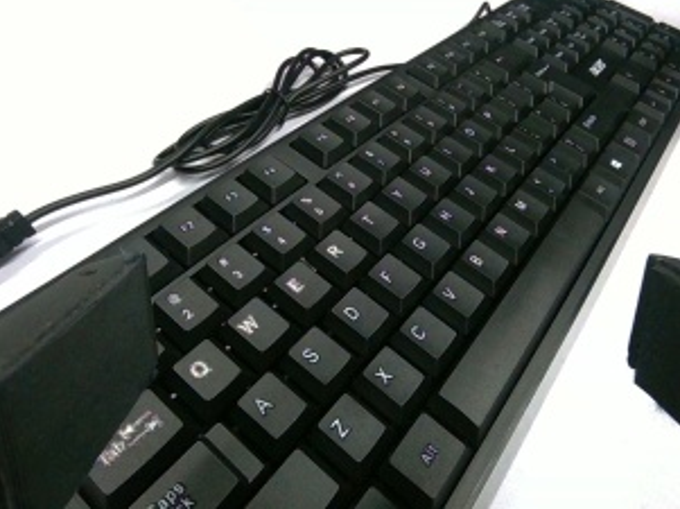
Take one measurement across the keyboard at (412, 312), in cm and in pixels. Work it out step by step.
Real size ≈ 13.5 cm
Endpoints: (300, 130), (500, 454)
Apparent size = √((500 - 300)² + (454 - 130)²) = 381 px
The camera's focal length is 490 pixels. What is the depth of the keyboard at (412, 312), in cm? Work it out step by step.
Depth = focal length × real size / apparent size = 490 × 13.5 / 381 = 17.4 cm
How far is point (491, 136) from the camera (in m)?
0.219
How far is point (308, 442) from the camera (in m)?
0.128
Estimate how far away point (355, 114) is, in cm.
21.1
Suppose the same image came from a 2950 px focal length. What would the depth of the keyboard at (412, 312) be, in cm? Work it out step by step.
Depth = focal length × real size / apparent size = 2950 × 13.5 / 381 = 104.5 cm
